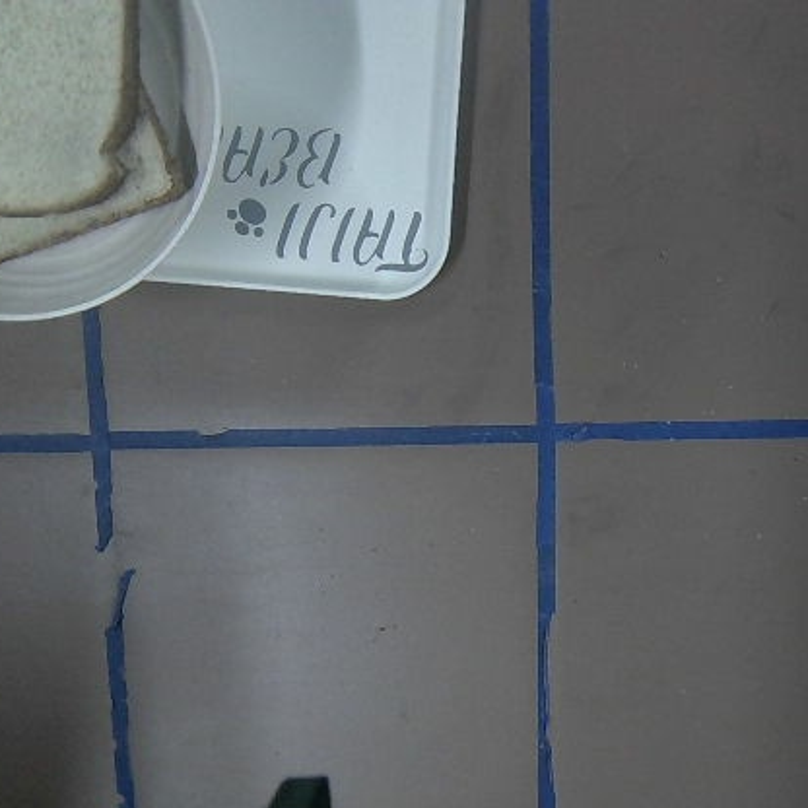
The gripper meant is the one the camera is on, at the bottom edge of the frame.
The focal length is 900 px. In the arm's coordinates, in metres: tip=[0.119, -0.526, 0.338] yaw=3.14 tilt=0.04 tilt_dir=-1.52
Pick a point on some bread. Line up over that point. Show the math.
Bread: pixel (22, 86)
Spot straight below the gripper: (559, 529)
Offset right in the picture ~ -0.239 m
Offset up in the picture ~ 0.218 m
Picture right, in the arm's axes = (cos(yaw), sin(yaw)) = (cos(3.14), sin(3.14)) = (-1.000, 0.002)
Picture up, in the arm's axes = (-sin(yaw), cos(yaw)) = (-0.002, -1.000)
Move = offset right * picture right + offset up * picture up = -0.239 * (-1.000, 0.002) + 0.218 * (-0.002, -1.000) = (0.239, -0.218) m
Target = tip + move = (0.119, -0.526) + (0.239, -0.218) = (0.358, -0.744) m
Distance to move = sqrt(0.239**2 + (-0.218)**2) = 0.323 m
Lined up already (within 0.02 m)? 0.323 >= 0.02, so no
